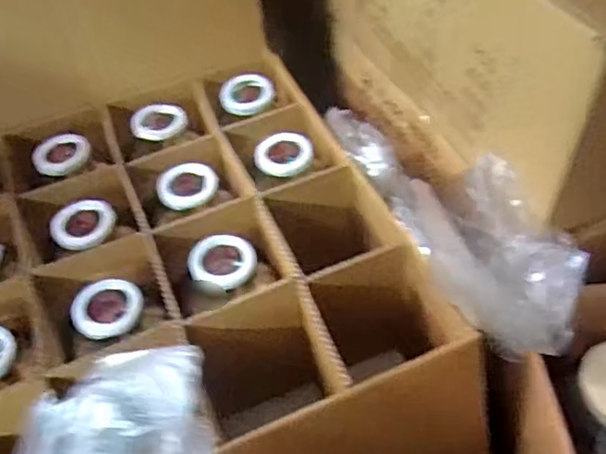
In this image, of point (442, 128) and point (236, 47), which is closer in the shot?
point (442, 128)

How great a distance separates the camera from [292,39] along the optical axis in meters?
1.150

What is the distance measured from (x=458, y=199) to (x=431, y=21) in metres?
0.188

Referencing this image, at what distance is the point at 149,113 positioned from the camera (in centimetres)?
71.9

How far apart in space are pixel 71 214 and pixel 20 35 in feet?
0.717

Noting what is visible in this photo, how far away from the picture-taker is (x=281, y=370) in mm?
687

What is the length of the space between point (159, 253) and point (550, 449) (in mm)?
383

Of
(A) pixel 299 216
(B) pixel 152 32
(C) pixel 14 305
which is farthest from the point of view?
(B) pixel 152 32

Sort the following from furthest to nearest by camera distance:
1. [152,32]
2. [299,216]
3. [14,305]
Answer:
[152,32], [299,216], [14,305]

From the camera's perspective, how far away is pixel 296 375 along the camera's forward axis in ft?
2.273

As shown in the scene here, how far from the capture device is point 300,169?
26.19 inches

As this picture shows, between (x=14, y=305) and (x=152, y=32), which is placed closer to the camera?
(x=14, y=305)

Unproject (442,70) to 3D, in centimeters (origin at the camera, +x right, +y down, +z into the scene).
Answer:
(13.5, -15.3, 61.2)

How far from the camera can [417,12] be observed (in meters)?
0.623

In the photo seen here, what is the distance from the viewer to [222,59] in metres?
0.751

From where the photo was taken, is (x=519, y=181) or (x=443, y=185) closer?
(x=519, y=181)

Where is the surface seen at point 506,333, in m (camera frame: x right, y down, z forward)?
(0.163, 0.085, 0.503)

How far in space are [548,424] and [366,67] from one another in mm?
471

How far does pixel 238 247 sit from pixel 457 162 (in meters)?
0.250

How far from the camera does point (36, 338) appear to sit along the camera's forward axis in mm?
536

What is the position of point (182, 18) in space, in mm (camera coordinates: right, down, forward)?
(-140, -242, 730)

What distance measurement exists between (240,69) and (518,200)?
1.215 ft

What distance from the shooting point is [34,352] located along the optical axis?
53.2cm
